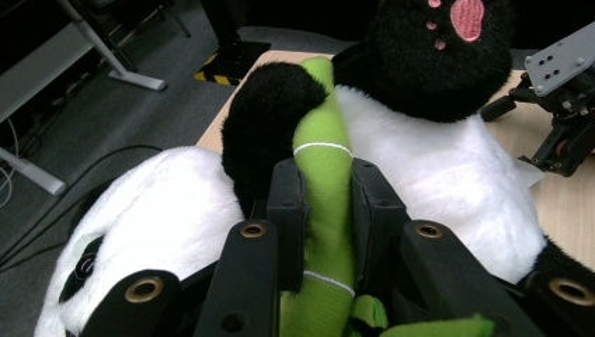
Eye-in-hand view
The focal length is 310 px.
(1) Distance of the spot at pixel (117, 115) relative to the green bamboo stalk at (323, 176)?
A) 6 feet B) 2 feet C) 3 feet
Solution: A)
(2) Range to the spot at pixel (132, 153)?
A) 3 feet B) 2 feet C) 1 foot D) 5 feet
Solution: D)
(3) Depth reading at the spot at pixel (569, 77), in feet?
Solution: 1 foot
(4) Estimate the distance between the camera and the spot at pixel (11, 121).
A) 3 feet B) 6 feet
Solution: B)
